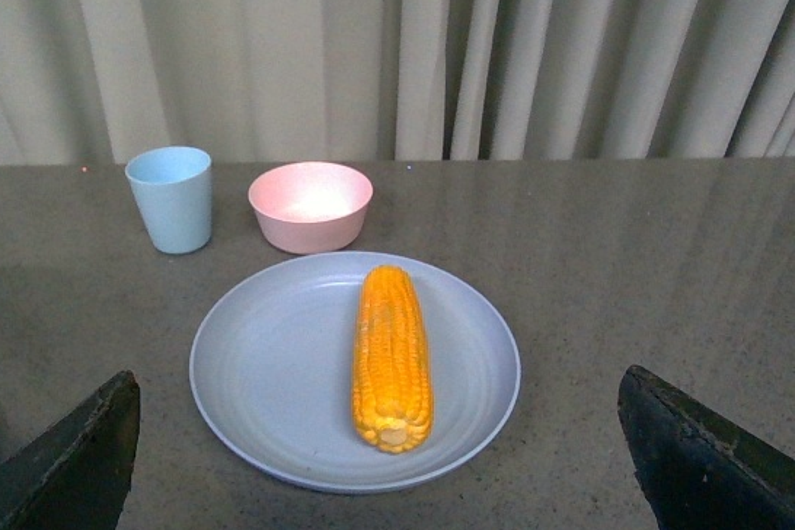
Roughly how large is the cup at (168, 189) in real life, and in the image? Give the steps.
Actual size: about 10.1 cm
Edge pixels: (167, 148), (171, 252)
Size in the image = sqrt((171 - 167)^2 + (252 - 148)^2) = 104 px
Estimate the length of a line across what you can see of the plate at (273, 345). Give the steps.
Actual size: about 21.7 cm
Edge pixels: (190, 372), (520, 372)
Size in the image = 520 - 190 = 330 px
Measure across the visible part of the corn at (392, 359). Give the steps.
Actual size: about 4.6 cm
Edge pixels: (354, 359), (427, 359)
Size in the image = 427 - 354 = 73 px
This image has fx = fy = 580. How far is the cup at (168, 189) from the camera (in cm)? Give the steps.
Distance = focal length * actual size / size in the image = 580 * 10.1 / 104 = 56.3 cm
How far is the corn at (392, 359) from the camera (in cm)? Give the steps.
Distance = focal length * actual size / size in the image = 580 * 4.6 / 73 = 36.5 cm
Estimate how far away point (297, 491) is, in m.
0.338
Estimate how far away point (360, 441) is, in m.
0.361
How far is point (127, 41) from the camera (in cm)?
62.3
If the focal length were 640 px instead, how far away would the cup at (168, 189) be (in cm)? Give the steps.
Distance = focal length * actual size / size in the image = 640 * 10.1 / 104 = 62.2 cm
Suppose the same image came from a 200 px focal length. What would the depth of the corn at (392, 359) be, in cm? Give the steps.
Distance = focal length * actual size / size in the image = 200 * 4.6 / 73 = 12.6 cm
